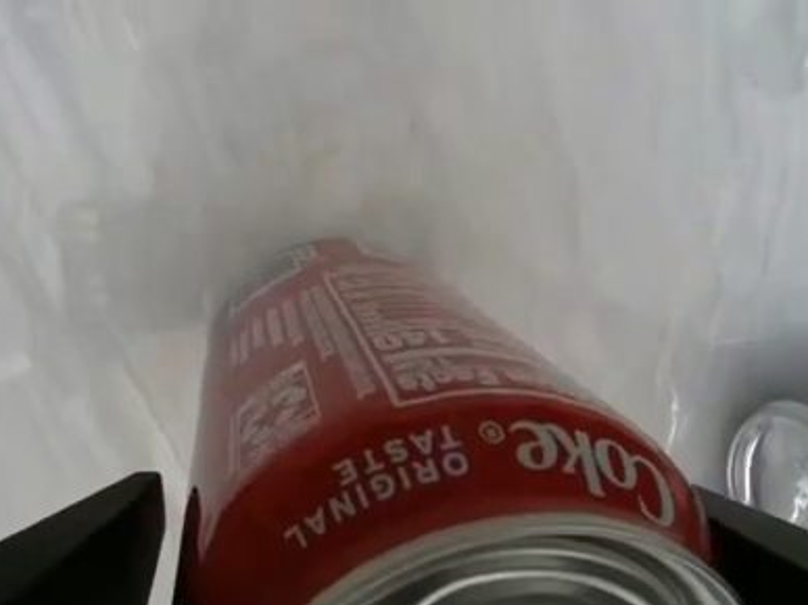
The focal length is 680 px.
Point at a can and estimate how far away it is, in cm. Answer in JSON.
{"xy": [452, 593], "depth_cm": 6.6}
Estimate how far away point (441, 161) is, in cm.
16.6
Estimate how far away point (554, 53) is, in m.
0.161
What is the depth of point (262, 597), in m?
0.067
